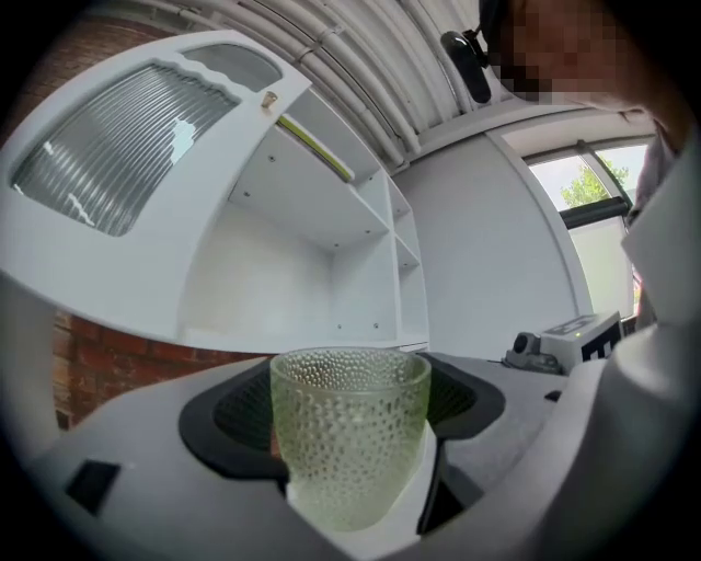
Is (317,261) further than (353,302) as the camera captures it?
Yes

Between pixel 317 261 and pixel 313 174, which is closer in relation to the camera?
pixel 313 174

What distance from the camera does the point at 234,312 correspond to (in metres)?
0.325

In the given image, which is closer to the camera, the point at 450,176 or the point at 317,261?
the point at 317,261

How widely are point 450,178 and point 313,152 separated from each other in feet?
4.002

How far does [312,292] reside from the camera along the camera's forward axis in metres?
0.510

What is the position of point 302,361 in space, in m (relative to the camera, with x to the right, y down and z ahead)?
(-0.032, 0.055, 0.102)

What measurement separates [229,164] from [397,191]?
0.692m

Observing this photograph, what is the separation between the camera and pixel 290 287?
1.485ft

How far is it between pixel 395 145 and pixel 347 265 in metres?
1.378

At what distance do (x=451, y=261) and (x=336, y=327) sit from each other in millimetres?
788

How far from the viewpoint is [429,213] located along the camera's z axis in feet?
3.446

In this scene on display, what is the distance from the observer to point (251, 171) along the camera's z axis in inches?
10.71

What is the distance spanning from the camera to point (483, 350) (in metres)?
0.657

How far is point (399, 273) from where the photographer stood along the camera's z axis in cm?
72.4

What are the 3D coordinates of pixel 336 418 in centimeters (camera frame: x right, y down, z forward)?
(-0.5, 5.2, 5.1)

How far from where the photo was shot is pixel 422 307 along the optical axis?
622mm
